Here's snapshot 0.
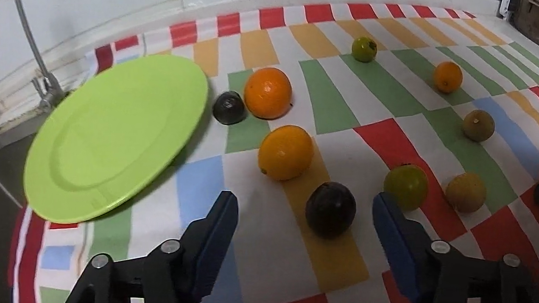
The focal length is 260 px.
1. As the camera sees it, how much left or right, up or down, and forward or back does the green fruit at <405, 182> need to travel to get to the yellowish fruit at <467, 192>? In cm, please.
Right: 4.2cm, then down: 0.8cm, then back: 0.5cm.
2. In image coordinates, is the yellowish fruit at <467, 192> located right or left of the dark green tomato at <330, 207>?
Right.
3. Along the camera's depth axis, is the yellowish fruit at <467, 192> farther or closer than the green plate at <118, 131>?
Closer.
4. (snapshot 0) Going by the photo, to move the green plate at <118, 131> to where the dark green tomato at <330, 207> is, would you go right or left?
Right.
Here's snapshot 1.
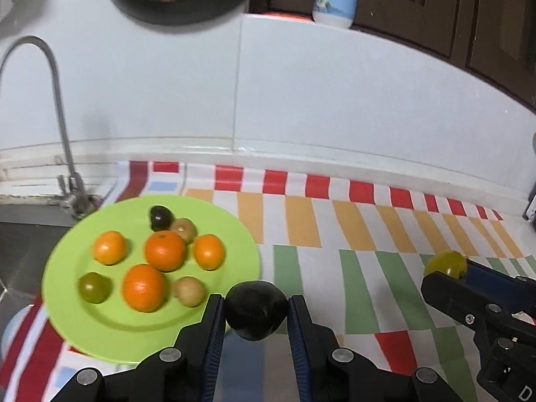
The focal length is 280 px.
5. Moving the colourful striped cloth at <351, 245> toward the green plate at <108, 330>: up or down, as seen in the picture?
Down.
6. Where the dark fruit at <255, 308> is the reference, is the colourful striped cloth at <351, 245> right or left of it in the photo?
Right.
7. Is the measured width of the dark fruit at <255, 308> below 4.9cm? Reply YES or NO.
YES.
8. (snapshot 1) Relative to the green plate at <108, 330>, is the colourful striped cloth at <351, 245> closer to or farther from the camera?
Farther.
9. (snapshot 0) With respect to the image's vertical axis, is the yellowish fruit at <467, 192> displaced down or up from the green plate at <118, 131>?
Down.
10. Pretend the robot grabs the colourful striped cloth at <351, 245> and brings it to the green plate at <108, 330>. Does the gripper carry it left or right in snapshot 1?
Left.
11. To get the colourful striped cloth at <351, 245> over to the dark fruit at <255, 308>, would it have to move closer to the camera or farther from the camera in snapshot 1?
Closer.
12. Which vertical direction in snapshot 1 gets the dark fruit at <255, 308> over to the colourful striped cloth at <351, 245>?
Up.
